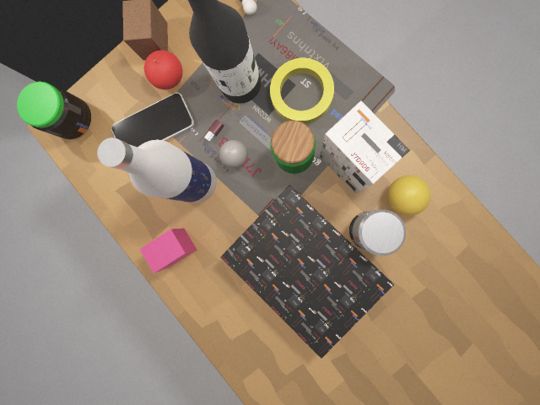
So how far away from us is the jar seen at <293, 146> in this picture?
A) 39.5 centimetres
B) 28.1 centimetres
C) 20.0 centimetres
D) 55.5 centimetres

D

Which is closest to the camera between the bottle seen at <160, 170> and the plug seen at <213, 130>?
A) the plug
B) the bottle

B

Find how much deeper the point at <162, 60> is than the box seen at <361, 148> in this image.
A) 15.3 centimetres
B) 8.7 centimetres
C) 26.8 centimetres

A

